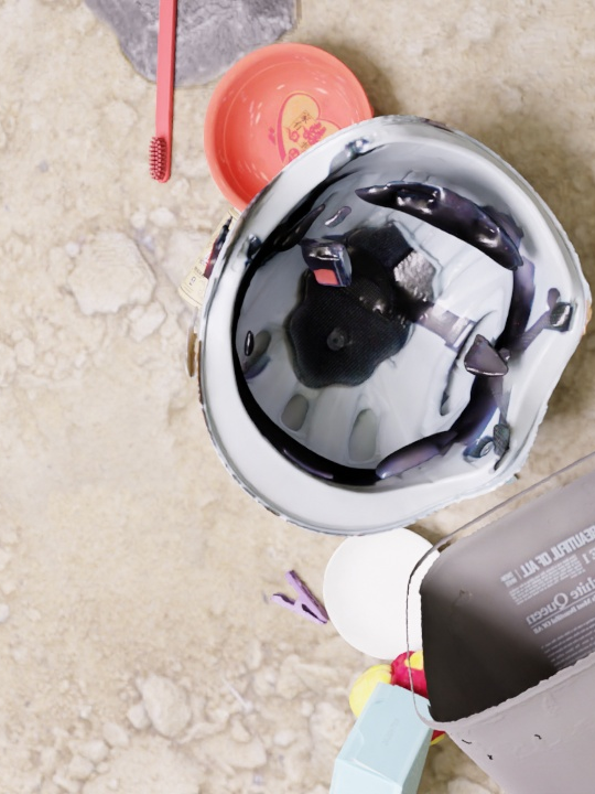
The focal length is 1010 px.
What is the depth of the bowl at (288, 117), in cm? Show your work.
Endpoints: (210, 170), (350, 69)
Physical size ~ 12.8 cm
Size in the image = sqrt((350 - 210)**2 + (170 - 69)**2) = 173 px
Depth = focal length * physical size / size in the image = 1010 * 12.8 / 173 = 74.7 cm
